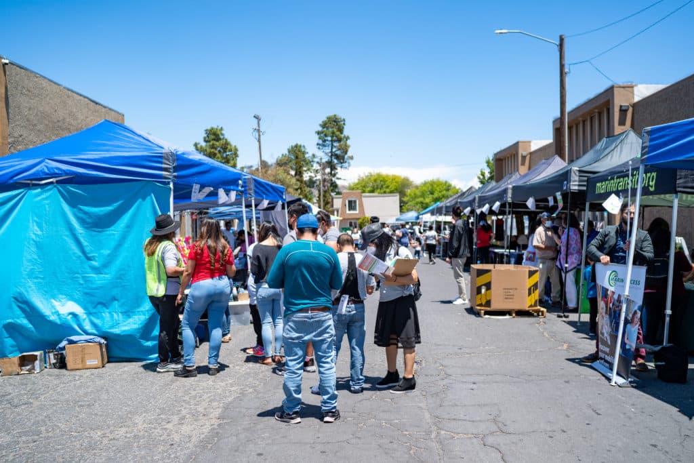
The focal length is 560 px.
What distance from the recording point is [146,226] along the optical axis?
7531 mm

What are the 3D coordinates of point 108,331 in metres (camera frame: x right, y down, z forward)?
(-3.13, 1.31, 7.29)

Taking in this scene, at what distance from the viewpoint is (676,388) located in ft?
19.6

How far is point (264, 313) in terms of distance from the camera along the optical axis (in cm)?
688

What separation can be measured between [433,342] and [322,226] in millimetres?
2623

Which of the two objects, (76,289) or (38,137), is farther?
(38,137)

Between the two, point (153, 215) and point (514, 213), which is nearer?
point (153, 215)

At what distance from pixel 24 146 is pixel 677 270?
14897 millimetres

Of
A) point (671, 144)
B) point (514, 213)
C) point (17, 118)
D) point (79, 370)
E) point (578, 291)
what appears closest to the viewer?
point (671, 144)

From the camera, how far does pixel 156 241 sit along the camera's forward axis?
22.5ft

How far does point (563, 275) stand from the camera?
1128 cm

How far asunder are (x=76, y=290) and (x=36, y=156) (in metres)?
1.95

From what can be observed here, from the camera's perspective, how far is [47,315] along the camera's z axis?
7258 millimetres

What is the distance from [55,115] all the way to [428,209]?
2314 centimetres

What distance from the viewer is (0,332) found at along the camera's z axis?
7238 millimetres

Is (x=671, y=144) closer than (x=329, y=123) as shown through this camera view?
Yes

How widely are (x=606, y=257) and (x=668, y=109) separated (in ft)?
56.6

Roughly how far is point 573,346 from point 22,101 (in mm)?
14269

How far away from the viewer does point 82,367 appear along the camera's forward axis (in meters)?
7.03

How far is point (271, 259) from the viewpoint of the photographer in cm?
699

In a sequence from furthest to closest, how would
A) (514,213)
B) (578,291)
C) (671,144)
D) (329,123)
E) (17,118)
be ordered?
(329,123)
(514,213)
(17,118)
(578,291)
(671,144)

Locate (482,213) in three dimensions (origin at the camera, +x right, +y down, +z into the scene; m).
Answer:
(4.93, -0.67, 20.27)

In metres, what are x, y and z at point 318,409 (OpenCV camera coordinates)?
(-0.28, 1.70, 5.32)
